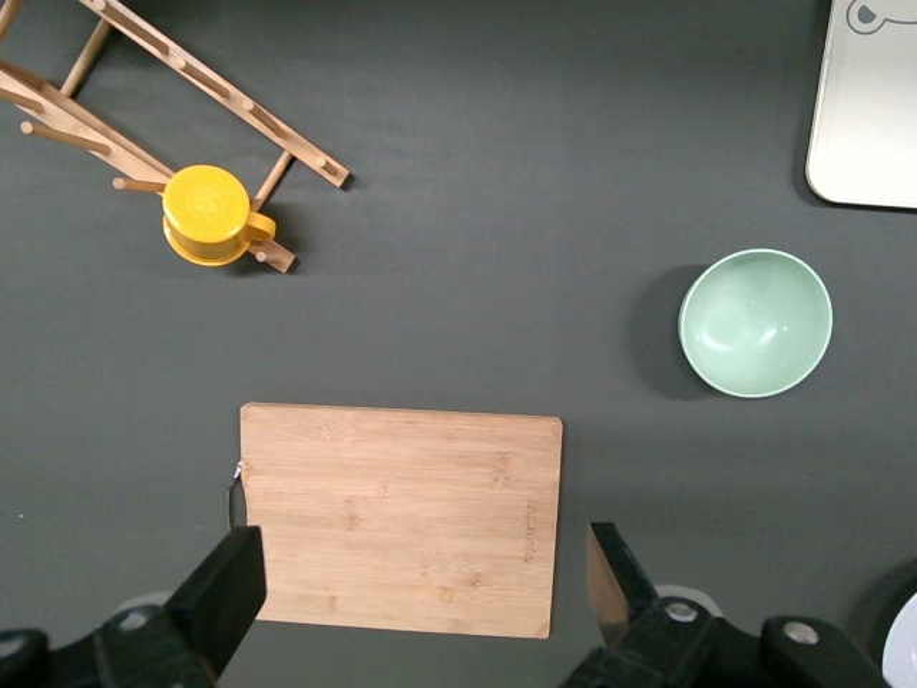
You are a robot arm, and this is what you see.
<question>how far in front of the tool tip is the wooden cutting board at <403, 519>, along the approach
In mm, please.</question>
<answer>Around 404 millimetres forward.</answer>
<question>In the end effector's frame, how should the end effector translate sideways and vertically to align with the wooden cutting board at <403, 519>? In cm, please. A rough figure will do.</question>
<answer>It's 5 centimetres to the left and 15 centimetres down.</answer>
